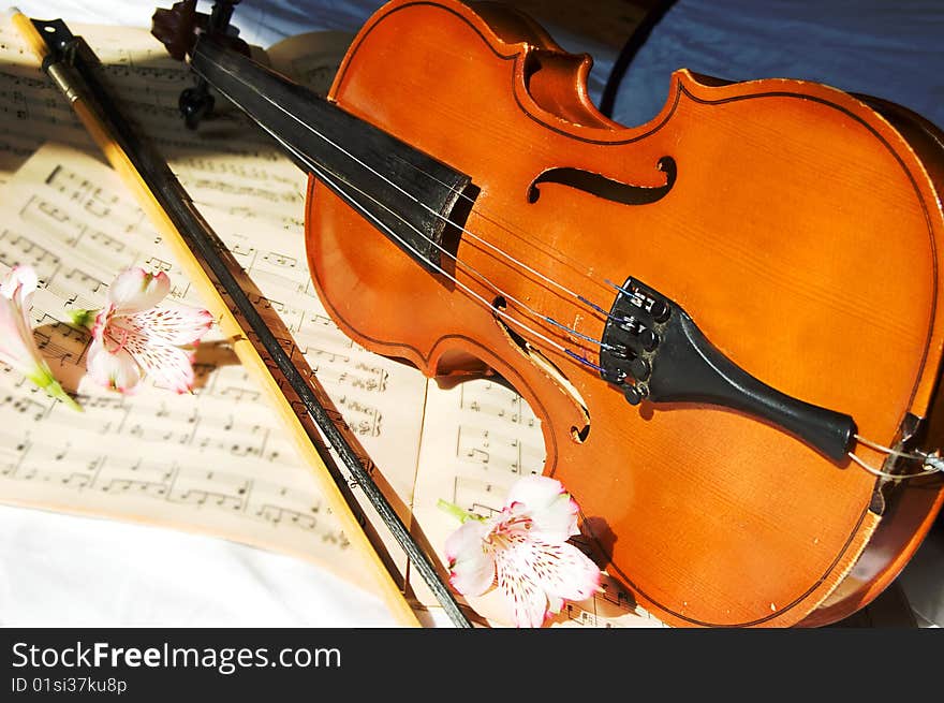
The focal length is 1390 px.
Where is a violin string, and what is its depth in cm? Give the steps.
Position in the image: (410, 194)
Edges: (217, 66), (596, 342)
Apparent size = √((596 - 217)² + (342 - 66)²) = 469 px
Real size ≈ 23.5 cm
Depth = focal length × real size / apparent size = 1390 × 23.5 / 469 = 69.6 cm
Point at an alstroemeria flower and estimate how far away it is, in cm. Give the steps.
Position in the image: (525, 553)
Edges: (447, 558), (581, 552)
Apparent size = √((581 - 447)² + (558 - 552)²) = 134 px
Real size ≈ 5.9 cm
Depth = focal length × real size / apparent size = 1390 × 5.9 / 134 = 61.2 cm
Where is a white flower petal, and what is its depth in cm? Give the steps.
Position in the image: (543, 577)
Edges: (498, 575), (599, 579)
Apparent size = √((599 - 498)² + (579 - 575)²) = 101 px
Real size ≈ 4.4 cm
Depth = focal length × real size / apparent size = 1390 × 4.4 / 101 = 60.6 cm
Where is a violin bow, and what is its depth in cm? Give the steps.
Position in the image: (222, 276)
Edges: (20, 14), (454, 624)
Apparent size = √((454 - 20)² + (624 - 14)²) = 749 px
Real size ≈ 38.6 cm
Depth = focal length × real size / apparent size = 1390 × 38.6 / 749 = 71.6 cm
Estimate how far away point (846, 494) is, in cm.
53.8
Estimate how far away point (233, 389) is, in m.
0.702
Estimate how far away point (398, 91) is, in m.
0.701
